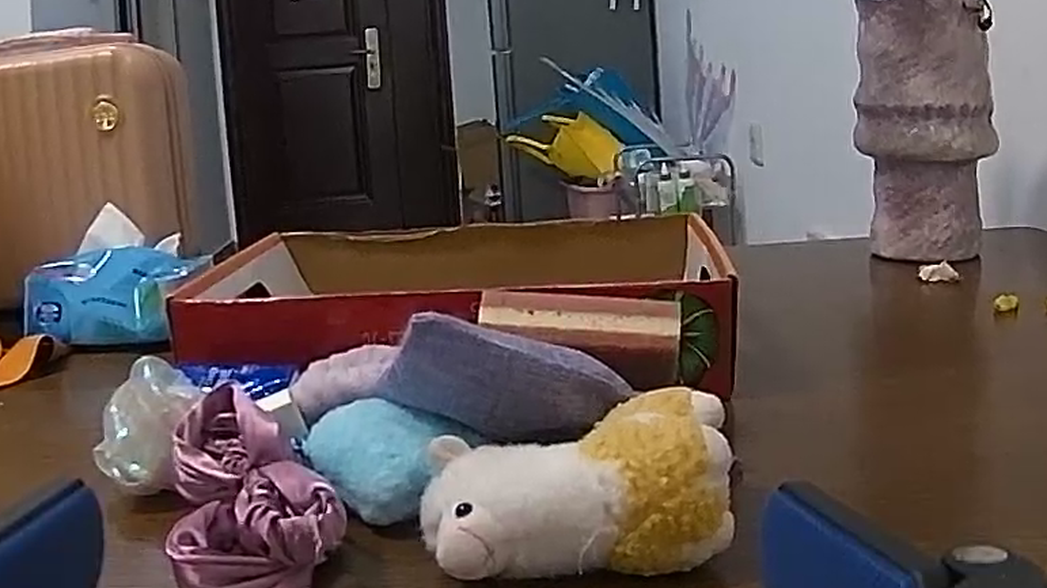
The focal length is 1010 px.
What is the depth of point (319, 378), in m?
0.52
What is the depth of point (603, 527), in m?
0.35
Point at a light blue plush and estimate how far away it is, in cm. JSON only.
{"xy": [368, 444], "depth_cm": 43.7}
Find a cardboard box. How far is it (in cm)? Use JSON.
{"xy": [300, 303], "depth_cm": 56.5}
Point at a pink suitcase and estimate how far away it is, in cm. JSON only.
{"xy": [75, 120], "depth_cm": 83.7}
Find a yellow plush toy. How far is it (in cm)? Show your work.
Pixel: (633, 500)
Endpoints: (422, 523), (730, 470)
Span in the image = √((730 − 422)² + (523 − 470)²) = 313 px
Real span ≈ 11.4 cm
Depth = focal length × real span ÷ span in the image = 1010 × 11.4 ÷ 313 = 36.8 cm
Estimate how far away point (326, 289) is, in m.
0.79
